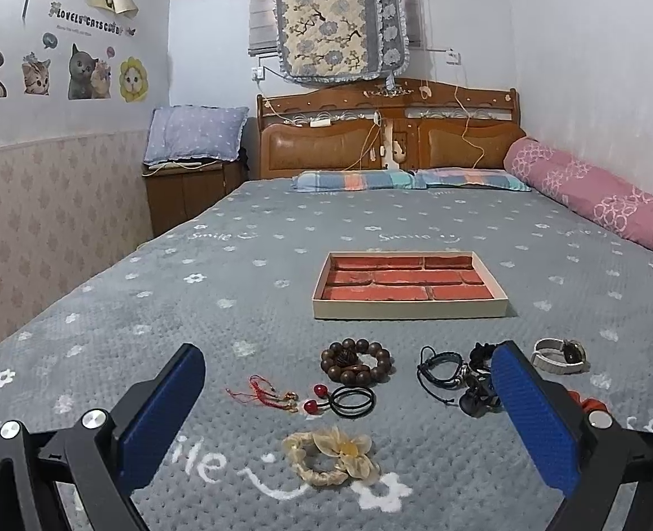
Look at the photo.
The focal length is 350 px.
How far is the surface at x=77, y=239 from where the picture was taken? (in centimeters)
Around 144.9 centimeters.

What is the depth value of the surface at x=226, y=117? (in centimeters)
It's 206.0 centimeters away.

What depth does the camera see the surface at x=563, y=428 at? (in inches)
It's about 2.5 inches away.

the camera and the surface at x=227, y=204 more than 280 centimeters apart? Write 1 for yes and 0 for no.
0

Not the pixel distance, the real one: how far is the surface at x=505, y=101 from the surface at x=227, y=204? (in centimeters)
The distance is about 196.2 centimeters.

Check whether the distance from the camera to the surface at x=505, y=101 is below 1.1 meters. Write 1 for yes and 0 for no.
0

